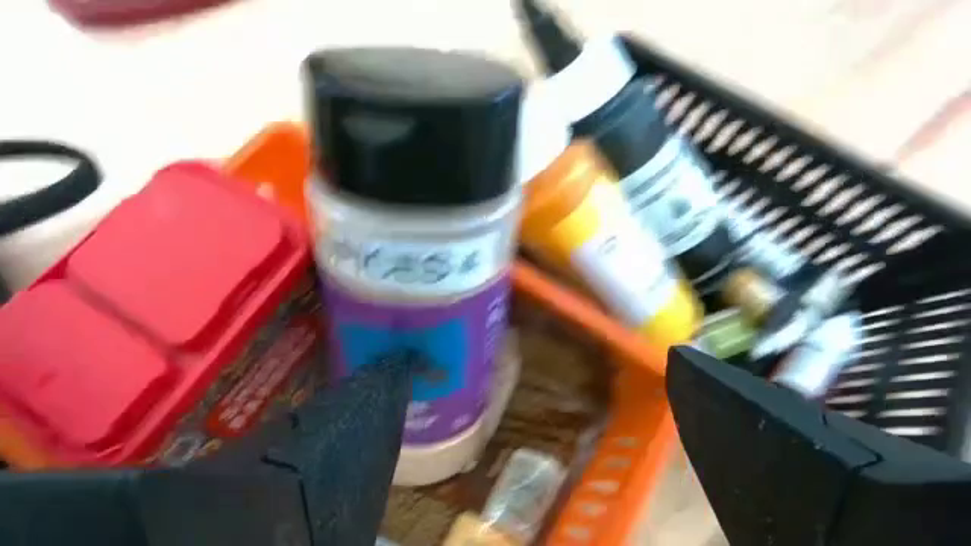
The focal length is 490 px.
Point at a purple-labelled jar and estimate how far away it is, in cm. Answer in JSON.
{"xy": [413, 260], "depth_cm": 8.8}
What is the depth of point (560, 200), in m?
0.132
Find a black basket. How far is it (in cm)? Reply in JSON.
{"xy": [850, 273], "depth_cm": 17.0}
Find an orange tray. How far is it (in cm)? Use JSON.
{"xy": [609, 454], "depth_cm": 12.8}
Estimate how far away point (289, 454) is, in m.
0.062
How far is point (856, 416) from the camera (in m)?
0.155
